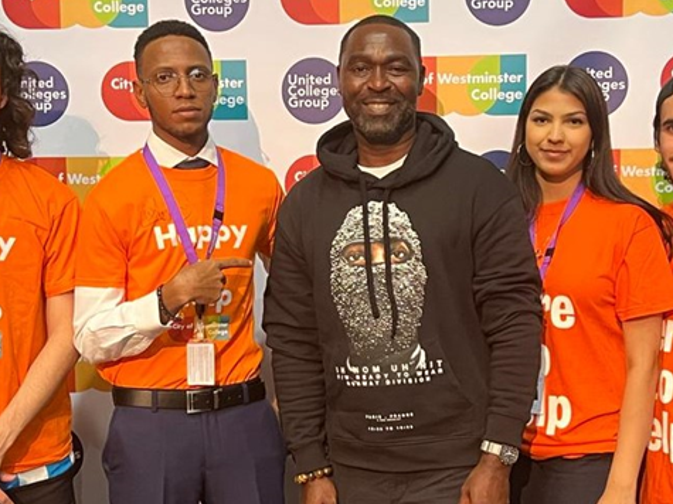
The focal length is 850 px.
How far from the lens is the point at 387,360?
2013 millimetres

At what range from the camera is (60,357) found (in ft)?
7.44

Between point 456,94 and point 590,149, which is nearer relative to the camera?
point 590,149

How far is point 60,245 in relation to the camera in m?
2.33

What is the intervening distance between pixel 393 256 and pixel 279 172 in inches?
49.8

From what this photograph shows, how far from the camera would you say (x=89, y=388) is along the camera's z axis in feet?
10.5

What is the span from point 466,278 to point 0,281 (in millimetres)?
1224

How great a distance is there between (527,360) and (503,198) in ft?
1.27

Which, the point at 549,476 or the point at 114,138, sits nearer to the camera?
the point at 549,476

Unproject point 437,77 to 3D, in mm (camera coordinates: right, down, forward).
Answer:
(371, -649, 3166)

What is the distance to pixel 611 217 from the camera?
7.28 feet

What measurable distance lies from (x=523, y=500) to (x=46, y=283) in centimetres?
141

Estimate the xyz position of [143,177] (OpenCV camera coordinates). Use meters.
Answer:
(-0.56, -0.21, 2.42)

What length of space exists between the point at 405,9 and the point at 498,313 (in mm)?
1522

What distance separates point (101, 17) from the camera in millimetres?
3106

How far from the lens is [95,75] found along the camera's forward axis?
123 inches

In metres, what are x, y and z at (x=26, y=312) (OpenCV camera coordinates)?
(-0.84, 0.16, 2.26)

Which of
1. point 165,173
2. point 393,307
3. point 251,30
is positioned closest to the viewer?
point 393,307

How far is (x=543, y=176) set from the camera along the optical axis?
2339mm

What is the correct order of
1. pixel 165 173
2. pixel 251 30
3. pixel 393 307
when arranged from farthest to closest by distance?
pixel 251 30 → pixel 165 173 → pixel 393 307

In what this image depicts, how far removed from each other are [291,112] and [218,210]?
2.85ft

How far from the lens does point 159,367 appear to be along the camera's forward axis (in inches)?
92.9

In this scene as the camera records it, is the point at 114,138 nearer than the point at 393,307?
No
